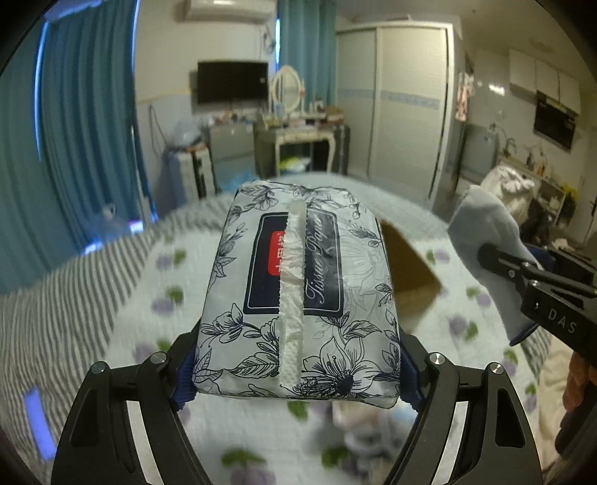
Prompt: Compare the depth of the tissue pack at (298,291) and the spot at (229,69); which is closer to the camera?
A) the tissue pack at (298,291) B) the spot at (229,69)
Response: A)

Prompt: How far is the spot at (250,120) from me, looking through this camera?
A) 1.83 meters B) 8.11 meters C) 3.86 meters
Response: A)

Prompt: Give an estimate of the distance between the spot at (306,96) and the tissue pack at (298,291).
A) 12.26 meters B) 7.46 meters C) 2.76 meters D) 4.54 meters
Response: C)

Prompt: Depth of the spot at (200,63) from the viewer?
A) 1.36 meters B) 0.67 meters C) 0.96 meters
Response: A)

